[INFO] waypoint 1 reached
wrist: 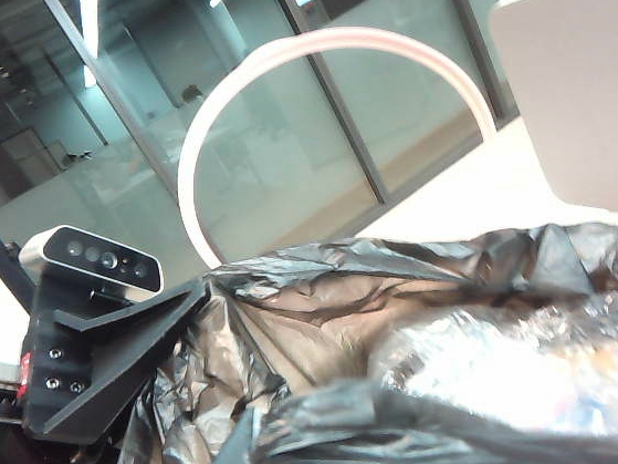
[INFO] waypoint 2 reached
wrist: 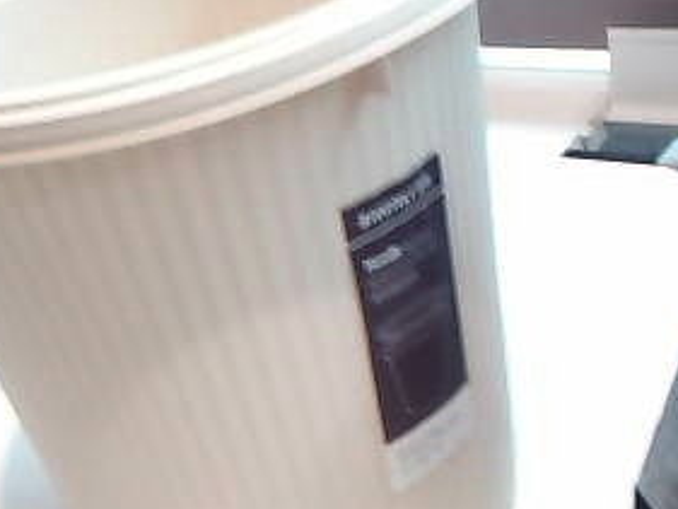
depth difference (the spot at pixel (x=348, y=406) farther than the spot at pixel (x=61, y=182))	0.07 meters
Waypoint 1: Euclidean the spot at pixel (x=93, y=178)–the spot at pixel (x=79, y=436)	2.61 meters
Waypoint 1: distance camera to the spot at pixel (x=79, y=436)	0.21 meters
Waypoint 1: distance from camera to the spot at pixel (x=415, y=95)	3.17 meters
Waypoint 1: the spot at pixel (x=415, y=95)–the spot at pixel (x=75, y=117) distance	1.98 meters
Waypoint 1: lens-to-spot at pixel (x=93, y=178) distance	2.58 meters
